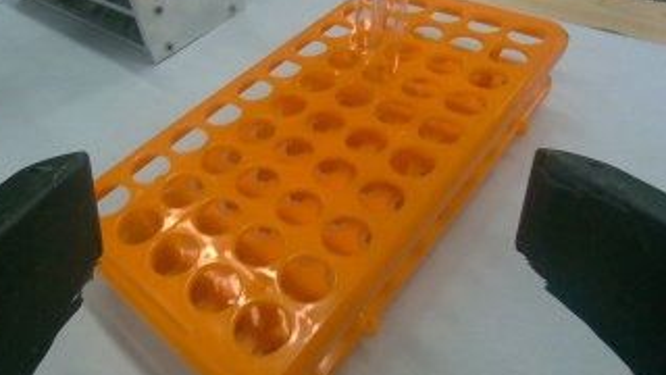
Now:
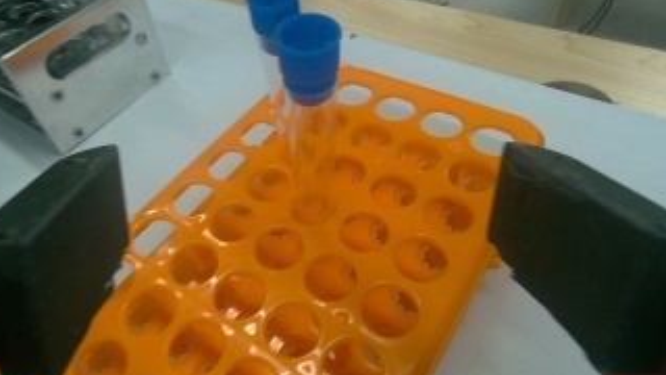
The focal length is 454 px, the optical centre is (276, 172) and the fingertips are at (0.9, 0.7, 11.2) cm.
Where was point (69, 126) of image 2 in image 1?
[163, 39]
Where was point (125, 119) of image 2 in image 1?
[206, 41]
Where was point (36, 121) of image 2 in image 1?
[138, 32]
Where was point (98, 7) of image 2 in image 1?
out of view
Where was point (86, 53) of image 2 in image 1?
out of view
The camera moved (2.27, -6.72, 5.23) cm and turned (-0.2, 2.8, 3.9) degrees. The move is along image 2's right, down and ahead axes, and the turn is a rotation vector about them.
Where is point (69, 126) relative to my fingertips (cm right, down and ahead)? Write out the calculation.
In image 1: (163, 39)
Lens distortion: small
Corrected for the turn = (163, 39) rotated by (0.2, -2.8, -3.9) degrees = (130, 44)
Parallax in y = 44 - 126 = -82 px
Pixels from centre = 44 - 172 = -128 px
Depth = (focal length * move down - pixels from centre * move ahead) / parallax = (454 * (-6.72) - (-128) * 5.23) / (-82) = (-3050.88 - (-669.44)) / (-82) = -2381.44 / (-82) = 29.0 cm
Right of the camera = (x - centre x) * depth / focal length = (69 - 276) * 29.0 / 454 = -13.2 cm
Down from the camera = (y - centre y) * depth / focal length = (126 - 172) * 29.0 / 454 = -2.9 cm
Offset = (right, down, depth) - fingertips = (-13.2, -2.9, 29.0) - (0.9, 0.7, 11.2) = (-14.1, -3.6, 17.8) cm
Between the fingers? no
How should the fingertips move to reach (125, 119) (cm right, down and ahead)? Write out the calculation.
In image 1: (206, 41)
Lens distortion: small
Corrected for the turn = (206, 41) rotated by (0.2, -2.8, -3.9) degrees = (174, 44)
Parallax in y = 44 - 119 = -75 px
Pixels from centre = 44 - 172 = -128 px
Depth = (focal length * move down - pixels from centre * move ahead) / parallax = (454 * (-6.72) - (-128) * 5.23) / (-75) = (-3050.88 - (-669.44)) / (-75) = -2381.44 / (-75) = 31.8 cm
Right of the camera = (x - centre x) * depth / focal length = (125 - 276) * 31.8 / 454 = -10.6 cm
Down from the camera = (y - centre y) * depth / focal length = (119 - 172) * 31.8 / 454 = -3.7 cm
Offset = (right, down, depth) - fingertips = (-10.6, -3.7, 31.8) - (0.9, 0.7, 11.2) = (-11.5, -4.4, 20.6) cm
Between the fingers? no
